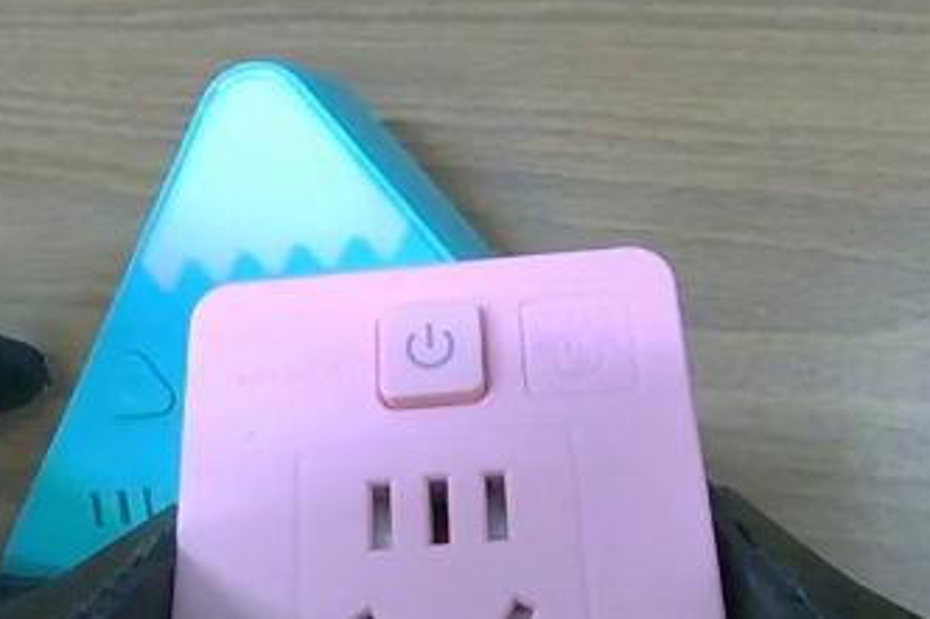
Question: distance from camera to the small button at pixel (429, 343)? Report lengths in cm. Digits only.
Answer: 13

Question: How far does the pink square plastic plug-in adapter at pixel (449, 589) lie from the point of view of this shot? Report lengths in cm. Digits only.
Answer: 12

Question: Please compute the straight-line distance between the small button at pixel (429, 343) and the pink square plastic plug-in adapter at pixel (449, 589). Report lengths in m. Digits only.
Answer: 0.03

